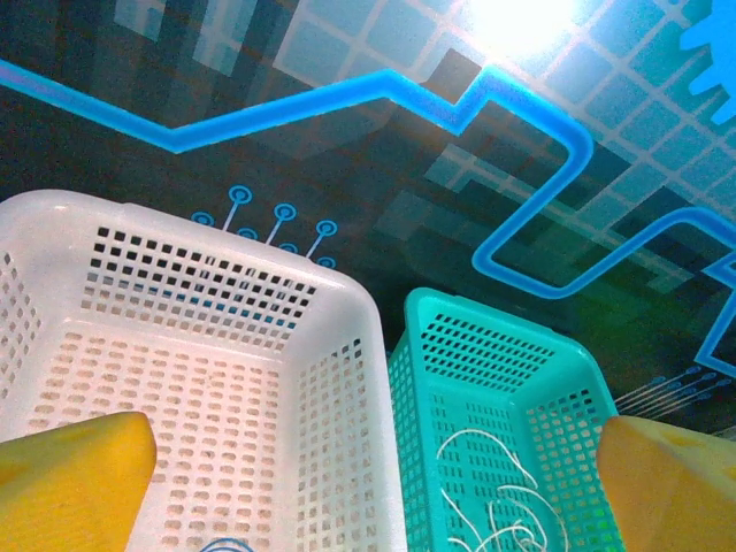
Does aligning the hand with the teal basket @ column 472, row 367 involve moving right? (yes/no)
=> yes
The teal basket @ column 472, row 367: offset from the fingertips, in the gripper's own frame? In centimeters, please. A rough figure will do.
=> right by 11 centimeters, down by 24 centimeters, forward by 33 centimeters
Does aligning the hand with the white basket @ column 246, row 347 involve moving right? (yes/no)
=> no
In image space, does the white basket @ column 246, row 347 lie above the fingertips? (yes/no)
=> yes
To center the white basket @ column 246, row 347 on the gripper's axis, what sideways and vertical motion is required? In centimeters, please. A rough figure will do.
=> left by 11 centimeters, down by 16 centimeters
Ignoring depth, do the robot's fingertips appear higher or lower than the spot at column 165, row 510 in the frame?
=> higher
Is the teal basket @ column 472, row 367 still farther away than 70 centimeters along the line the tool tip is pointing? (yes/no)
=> no
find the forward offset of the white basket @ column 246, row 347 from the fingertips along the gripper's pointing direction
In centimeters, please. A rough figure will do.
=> 25 centimeters
